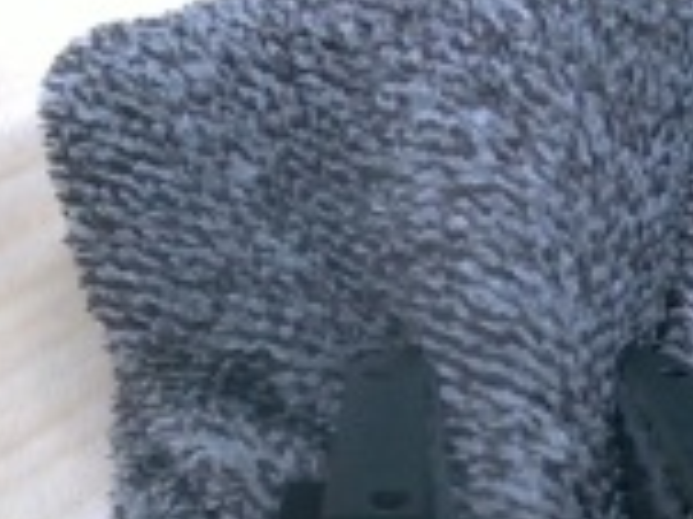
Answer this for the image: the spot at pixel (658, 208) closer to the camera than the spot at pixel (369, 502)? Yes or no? No
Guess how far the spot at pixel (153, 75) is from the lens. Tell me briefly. Somewhere near 10.2 cm.
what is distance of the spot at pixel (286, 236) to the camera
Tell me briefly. About 9.7 cm from the camera.
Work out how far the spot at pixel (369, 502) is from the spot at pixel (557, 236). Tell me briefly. Close to 3.2 cm.
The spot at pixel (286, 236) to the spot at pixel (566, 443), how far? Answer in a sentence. It's about 3.3 cm.
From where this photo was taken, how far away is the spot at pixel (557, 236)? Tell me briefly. Looks like 8.9 cm.
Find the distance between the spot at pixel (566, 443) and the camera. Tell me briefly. Maybe 8.1 cm.
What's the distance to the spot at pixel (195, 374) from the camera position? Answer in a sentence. The spot at pixel (195, 374) sits about 9.9 cm away.
